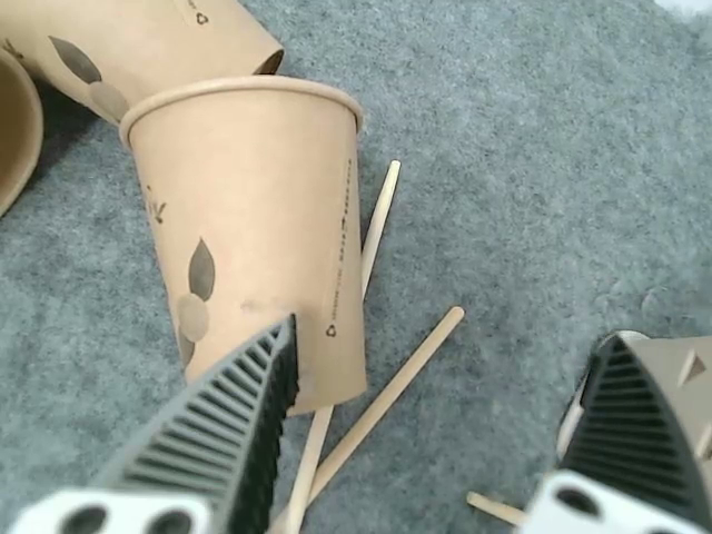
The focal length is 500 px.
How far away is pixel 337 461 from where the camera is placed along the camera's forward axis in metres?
0.182

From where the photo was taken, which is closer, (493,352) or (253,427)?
(253,427)

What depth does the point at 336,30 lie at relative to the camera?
228 millimetres

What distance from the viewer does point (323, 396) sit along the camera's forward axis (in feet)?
0.451

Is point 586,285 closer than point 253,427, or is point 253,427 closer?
point 253,427

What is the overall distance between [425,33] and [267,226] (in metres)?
0.160

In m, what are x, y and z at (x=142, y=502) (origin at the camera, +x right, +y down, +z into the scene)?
(-0.028, 0.031, 0.067)

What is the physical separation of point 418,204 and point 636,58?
0.166 m

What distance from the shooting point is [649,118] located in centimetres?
26.8

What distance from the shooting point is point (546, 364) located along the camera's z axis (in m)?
0.215

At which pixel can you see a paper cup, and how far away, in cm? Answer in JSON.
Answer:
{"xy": [257, 234], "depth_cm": 13.1}

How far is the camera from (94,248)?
179 mm

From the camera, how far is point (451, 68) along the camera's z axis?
0.240m

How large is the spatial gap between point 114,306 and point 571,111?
0.228 meters

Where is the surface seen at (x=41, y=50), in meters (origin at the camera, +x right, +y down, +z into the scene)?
(-0.091, -0.064, 0.147)

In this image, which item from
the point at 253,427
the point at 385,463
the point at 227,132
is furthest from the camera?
the point at 385,463

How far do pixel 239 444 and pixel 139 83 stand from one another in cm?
11.1

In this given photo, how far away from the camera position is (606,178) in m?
0.251
